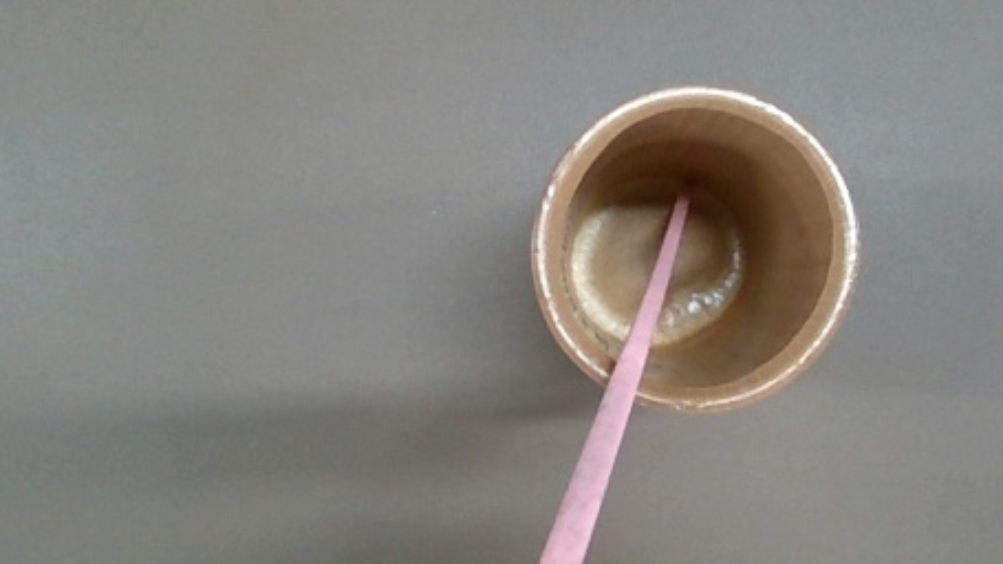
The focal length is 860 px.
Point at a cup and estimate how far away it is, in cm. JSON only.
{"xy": [768, 258], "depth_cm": 27.2}
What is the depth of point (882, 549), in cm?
33.6
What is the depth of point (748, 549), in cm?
33.4
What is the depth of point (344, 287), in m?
0.326
